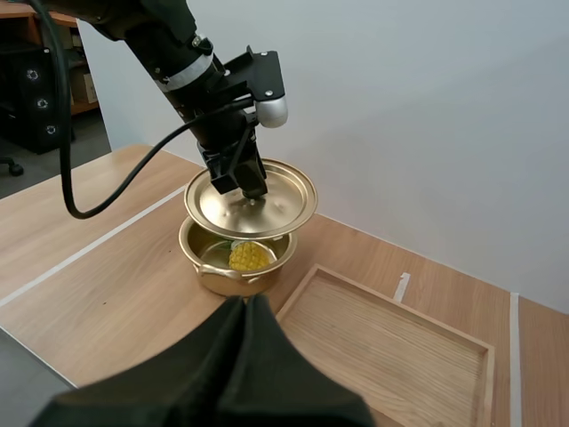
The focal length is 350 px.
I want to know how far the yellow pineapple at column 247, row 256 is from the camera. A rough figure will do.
It's roughly 48 cm from the lens.

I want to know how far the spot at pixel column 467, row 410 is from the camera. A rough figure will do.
It's roughly 39 cm from the lens.

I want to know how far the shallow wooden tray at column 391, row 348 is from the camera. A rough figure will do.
It's roughly 44 cm from the lens.

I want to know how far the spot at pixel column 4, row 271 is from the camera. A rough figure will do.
It's roughly 48 cm from the lens.

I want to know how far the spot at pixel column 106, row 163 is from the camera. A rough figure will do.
It's roughly 73 cm from the lens.

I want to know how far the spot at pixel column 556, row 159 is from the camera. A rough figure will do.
It's roughly 43 cm from the lens.

